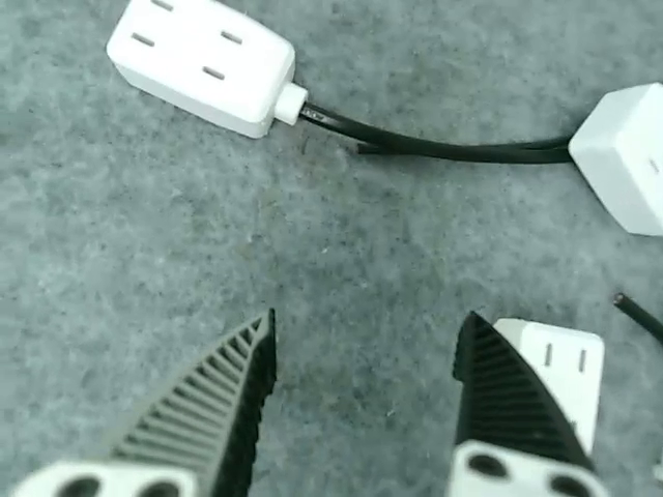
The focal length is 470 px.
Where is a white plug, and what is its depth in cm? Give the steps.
Position in the image: (197, 54)
Endpoints: (121, 18), (303, 103)
Size in the image = √((303 - 121)² + (103 - 18)²) = 201 px
Physical size ≈ 5.7 cm
Distance from the camera = focal length × physical size / size in the image = 470 × 5.7 / 201 = 13.3 cm
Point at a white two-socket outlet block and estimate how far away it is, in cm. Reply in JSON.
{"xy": [565, 356], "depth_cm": 14.3}
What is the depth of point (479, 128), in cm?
17.4
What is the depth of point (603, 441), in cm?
16.3
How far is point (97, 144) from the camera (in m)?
0.149
